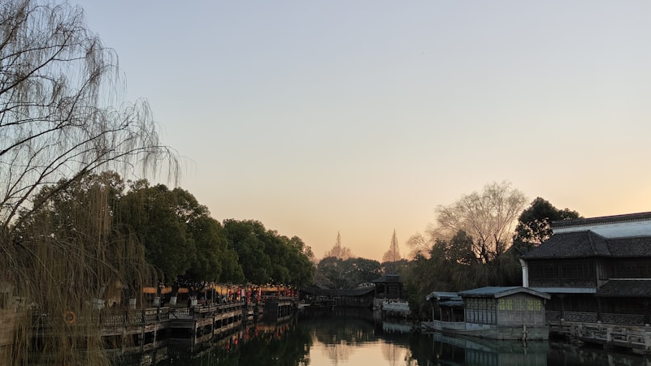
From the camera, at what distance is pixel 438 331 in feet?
136

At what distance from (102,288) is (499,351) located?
1049 inches

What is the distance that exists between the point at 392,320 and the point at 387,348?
2771 cm

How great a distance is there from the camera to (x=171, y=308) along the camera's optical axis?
109 ft

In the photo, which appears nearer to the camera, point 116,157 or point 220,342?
point 116,157

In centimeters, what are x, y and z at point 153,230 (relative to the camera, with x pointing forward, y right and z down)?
(3306, -1085, 298)

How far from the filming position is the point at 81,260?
8.90 meters

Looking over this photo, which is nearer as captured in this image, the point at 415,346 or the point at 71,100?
the point at 71,100

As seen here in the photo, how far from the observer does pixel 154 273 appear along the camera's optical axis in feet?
42.6

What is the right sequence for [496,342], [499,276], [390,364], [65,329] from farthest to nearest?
1. [499,276]
2. [496,342]
3. [390,364]
4. [65,329]

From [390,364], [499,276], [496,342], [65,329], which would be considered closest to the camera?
[65,329]

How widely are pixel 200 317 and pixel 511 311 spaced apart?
20752mm

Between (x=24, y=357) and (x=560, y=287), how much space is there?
33751mm

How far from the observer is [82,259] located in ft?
29.1

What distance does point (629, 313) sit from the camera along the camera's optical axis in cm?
3154

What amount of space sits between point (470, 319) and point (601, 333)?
9.22 meters

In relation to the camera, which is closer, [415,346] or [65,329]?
[65,329]

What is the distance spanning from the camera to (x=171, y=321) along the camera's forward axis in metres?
31.8

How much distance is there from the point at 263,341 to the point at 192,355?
1080 cm

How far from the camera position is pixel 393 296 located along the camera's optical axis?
246ft

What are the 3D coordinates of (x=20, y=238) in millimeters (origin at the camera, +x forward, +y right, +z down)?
(8495, -4917, 895)

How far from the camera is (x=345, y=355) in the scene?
31.4m

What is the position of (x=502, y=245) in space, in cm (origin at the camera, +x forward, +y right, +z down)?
(4918, 1681, 594)
